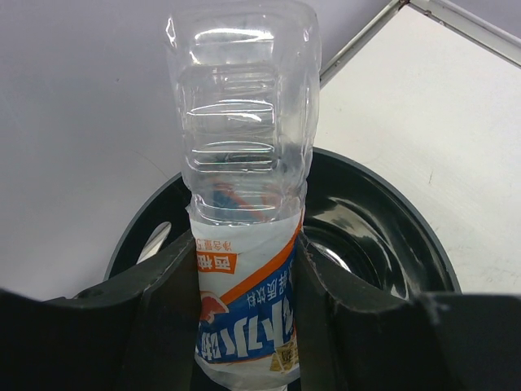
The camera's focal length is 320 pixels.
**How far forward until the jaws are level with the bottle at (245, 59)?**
4.7 cm in the pointing direction.

